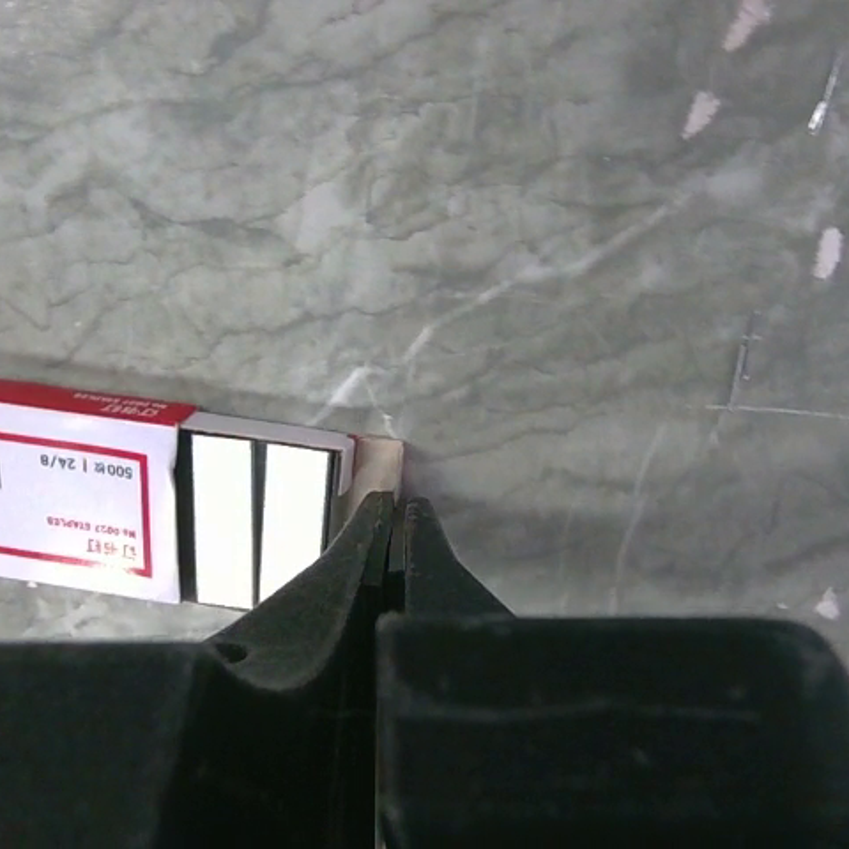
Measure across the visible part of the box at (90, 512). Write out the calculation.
Physical size ~ 4.1 cm
Endpoints: (80, 588), (106, 394)
Apparent size = sqrt((106 - 80)**2 + (588 - 394)**2) = 196 px
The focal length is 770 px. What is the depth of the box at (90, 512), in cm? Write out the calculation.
Depth = focal length * physical size / apparent size = 770 * 4.1 / 196 = 16.1 cm
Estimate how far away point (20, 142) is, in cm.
14.1
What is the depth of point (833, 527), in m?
0.14
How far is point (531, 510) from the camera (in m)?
0.15
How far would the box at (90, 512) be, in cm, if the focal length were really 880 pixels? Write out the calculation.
Depth = focal length * physical size / apparent size = 880 * 4.1 / 196 = 18.4 cm
